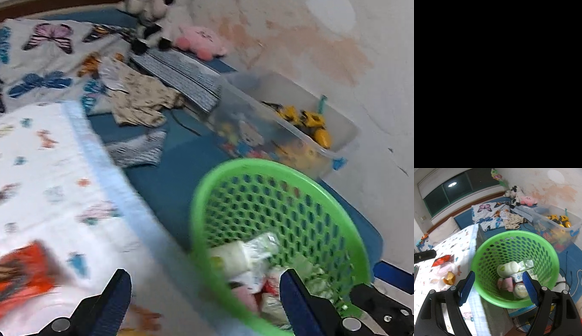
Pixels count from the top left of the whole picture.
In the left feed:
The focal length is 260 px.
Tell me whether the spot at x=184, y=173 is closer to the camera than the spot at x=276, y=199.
No.
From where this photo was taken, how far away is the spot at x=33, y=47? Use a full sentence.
The range from the camera to the spot at x=33, y=47 is 769 mm.
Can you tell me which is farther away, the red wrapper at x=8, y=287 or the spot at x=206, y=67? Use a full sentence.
Ranking the red wrapper at x=8, y=287 and the spot at x=206, y=67 by depth, the farther comes out as the spot at x=206, y=67.
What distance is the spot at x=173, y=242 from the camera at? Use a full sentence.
Looking through the camera, the spot at x=173, y=242 is about 268 mm away.
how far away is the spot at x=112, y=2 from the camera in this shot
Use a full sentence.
The estimated depth of the spot at x=112, y=2 from the camera is 1223 mm.
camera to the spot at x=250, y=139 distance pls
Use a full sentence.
In camera coordinates, the spot at x=250, y=139 has a depth of 796 mm.
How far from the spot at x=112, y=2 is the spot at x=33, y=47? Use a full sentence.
The distance separating the spot at x=33, y=47 and the spot at x=112, y=2 is roughly 676 mm.
